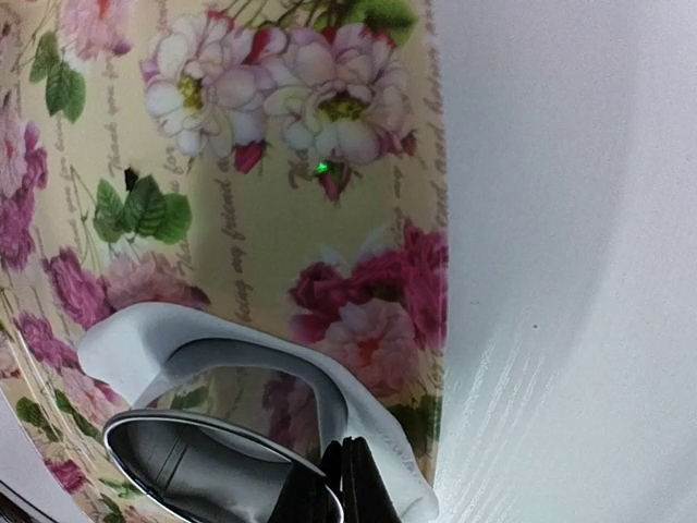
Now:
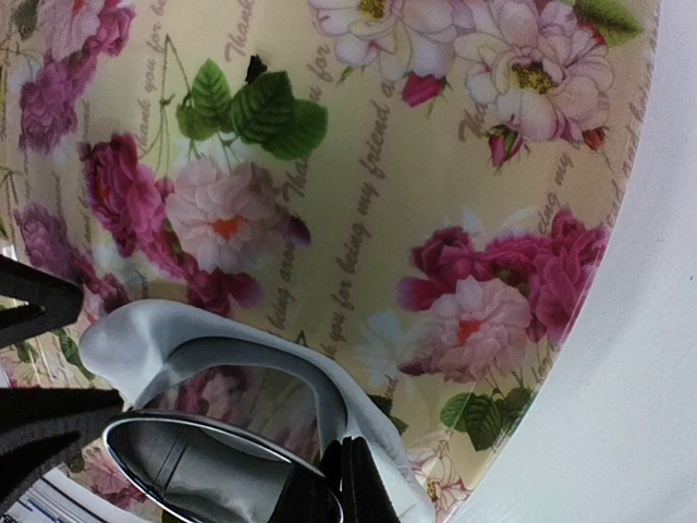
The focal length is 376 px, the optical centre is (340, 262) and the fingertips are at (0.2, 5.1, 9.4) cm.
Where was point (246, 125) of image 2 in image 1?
[139, 224]
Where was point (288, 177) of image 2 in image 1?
[178, 256]
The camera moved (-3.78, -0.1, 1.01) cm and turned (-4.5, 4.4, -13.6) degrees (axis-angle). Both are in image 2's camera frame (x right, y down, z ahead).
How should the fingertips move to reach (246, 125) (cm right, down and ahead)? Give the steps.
Same point in image 1: (139, 224)
Lens distortion: too large to triangulate
Depth by eye ≈ 8.0 cm
Right of the camera ≈ -2.1 cm
Down from the camera ≈ -3.1 cm
From the fingertips = (right, down, depth) − fingertips = (-2.1, -3.1, 8.0) − (0.2, 5.1, 9.4) = (-2.3, -8.2, -1.4) cm
Between the fingers? no
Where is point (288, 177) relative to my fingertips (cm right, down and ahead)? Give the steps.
Same point in image 1: (178, 256)
Lens distortion: too large to triangulate
Depth by eye ≈ 8.3 cm
Right of the camera = (x − centre x) × depth ÷ focal length = (288 − 340) × 8.3 ÷ 376 = -1.1 cm
Down from the camera = (y − centre y) × depth ÷ focal length = (177 − 262) × 8.3 ÷ 376 = -1.9 cm
From the fingertips = (right, down, depth) − fingertips = (-1.1, -1.9, 8.3) − (0.2, 5.1, 9.4) = (-1.3, -7.0, -1.1) cm
Between the fingers? no
